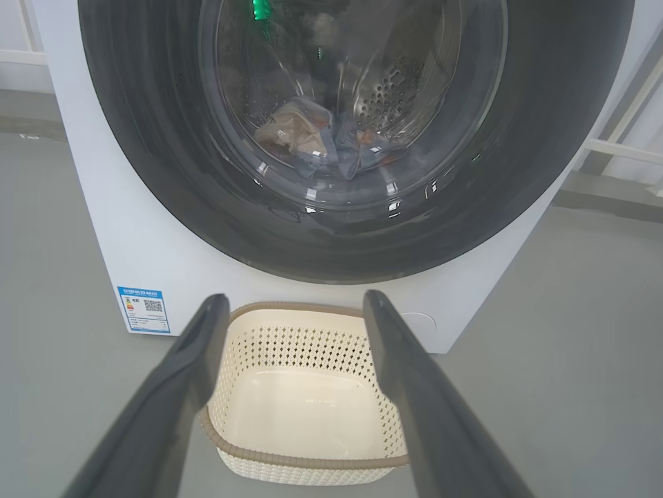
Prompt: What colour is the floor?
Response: The floor is grey.

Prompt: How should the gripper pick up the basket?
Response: Grip its rim gently and keep it level

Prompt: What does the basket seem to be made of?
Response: Plastic

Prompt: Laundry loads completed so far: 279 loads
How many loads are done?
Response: 279 loads

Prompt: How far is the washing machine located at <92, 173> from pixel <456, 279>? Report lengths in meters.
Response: Close to 0.500 metres.

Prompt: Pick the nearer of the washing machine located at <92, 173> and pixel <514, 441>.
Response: The washing machine located at <92, 173> is closer.

